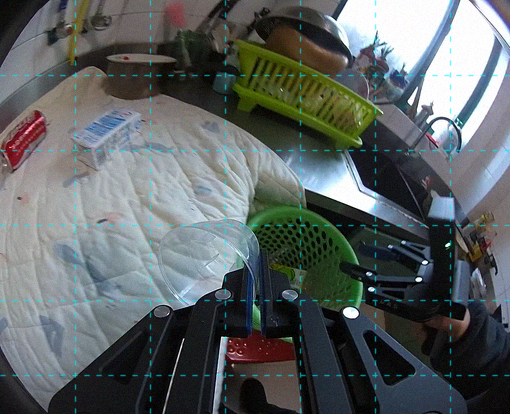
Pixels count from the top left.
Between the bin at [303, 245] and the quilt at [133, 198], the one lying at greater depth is the bin.
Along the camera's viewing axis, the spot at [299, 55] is thirty-four centimetres out.
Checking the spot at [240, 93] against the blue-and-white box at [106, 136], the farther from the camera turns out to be the spot at [240, 93].
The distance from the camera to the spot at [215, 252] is twenty centimetres.
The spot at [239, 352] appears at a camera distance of forty centimetres.
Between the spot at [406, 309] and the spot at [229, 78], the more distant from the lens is the spot at [229, 78].
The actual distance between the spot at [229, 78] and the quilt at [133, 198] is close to forty-five centimetres.
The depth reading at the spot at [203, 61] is forty-nine centimetres.
